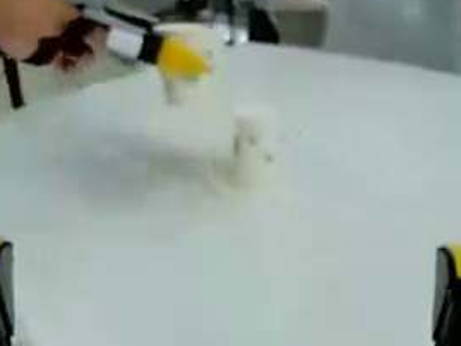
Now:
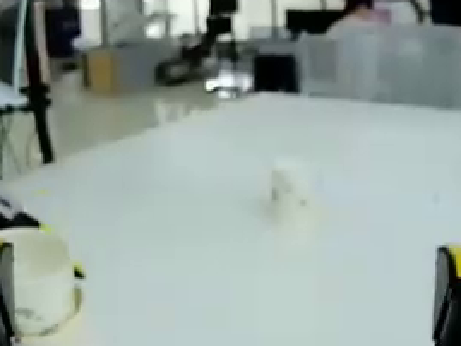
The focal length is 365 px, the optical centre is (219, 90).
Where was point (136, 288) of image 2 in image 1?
[75, 250]
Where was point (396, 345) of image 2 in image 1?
[366, 345]
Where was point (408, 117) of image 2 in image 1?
[402, 76]
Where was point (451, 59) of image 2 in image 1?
[451, 19]
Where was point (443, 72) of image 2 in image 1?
[441, 33]
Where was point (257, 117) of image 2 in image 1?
[241, 67]
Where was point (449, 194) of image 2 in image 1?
[443, 163]
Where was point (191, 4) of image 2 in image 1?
out of view
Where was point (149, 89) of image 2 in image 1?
hidden
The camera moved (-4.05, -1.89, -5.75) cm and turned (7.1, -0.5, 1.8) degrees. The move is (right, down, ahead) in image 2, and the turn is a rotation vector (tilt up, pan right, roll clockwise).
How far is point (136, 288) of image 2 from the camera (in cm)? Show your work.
In image 1: (75, 250)
Lens distortion: too large to triangulate
Depth ~ 34.5 cm
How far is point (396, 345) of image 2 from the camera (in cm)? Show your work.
In image 1: (366, 345)
Lens distortion: too large to triangulate
Depth ~ 23.0 cm
